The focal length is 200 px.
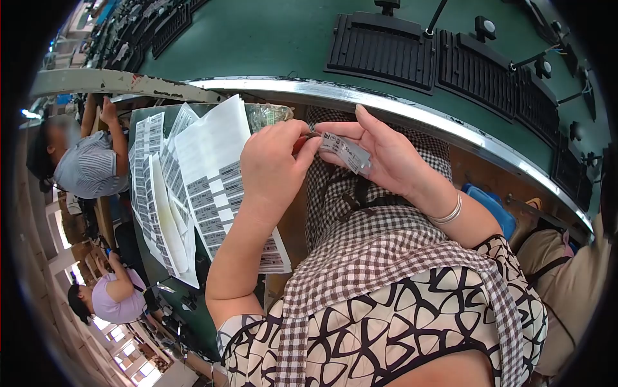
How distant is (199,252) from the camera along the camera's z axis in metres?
0.384

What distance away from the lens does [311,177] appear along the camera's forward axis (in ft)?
1.580

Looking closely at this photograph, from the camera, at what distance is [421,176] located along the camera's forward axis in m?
0.201

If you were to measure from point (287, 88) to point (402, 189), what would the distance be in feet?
0.795

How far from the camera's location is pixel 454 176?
100.3 cm

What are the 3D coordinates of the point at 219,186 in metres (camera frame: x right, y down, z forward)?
(-0.175, -0.012, 0.329)

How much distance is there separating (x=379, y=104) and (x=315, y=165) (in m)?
0.233

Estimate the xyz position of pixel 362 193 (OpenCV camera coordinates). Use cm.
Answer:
(8.6, 0.1, 35.6)

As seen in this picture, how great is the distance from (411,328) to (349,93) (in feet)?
1.043

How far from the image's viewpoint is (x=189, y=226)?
14.98 inches

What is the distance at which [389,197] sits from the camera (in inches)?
12.90

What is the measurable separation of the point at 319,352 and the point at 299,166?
0.199m

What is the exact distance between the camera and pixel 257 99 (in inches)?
16.97

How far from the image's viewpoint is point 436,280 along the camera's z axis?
5.71 inches

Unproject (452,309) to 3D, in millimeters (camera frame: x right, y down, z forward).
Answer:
(133, 113, 132)

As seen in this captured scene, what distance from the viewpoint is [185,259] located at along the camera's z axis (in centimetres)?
38.0

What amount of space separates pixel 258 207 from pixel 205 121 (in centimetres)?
22.4
